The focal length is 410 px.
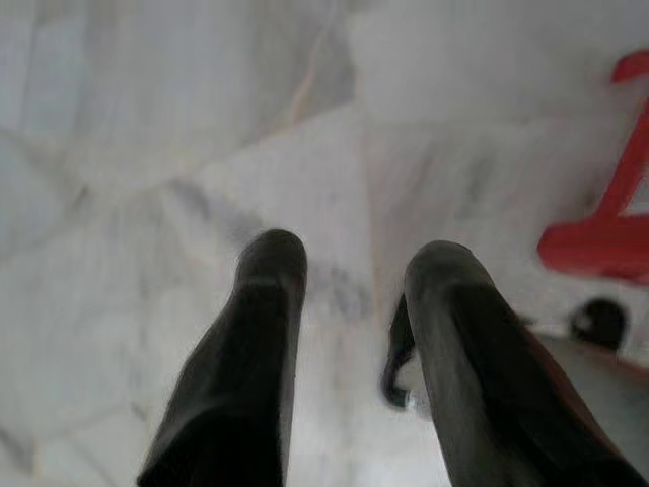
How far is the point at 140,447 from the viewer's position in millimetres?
699

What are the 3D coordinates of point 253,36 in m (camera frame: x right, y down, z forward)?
(-0.118, -0.336, 0.660)

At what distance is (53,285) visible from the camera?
0.71 meters

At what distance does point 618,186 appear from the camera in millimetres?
516

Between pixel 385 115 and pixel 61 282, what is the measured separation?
0.61 metres

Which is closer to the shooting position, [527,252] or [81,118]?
[527,252]

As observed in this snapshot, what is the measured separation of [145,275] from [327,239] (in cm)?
31.2

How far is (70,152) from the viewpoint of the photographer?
698mm

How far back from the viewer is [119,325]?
69.5 cm

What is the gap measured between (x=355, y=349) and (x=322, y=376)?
6.9 cm

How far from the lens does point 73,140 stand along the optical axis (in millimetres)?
697

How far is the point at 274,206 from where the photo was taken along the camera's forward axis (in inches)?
26.09

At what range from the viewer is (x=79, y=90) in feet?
2.28

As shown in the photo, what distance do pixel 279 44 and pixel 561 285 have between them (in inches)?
22.91

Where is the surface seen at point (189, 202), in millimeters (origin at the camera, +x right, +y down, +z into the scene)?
(-225, -68, 676)

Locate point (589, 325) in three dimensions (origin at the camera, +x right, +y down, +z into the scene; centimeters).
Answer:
(33.6, 10.4, 51.9)

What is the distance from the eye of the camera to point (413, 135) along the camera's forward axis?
0.64 m

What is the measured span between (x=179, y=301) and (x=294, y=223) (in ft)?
0.76

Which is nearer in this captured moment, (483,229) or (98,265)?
(483,229)

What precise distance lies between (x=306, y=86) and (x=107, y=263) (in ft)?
1.46
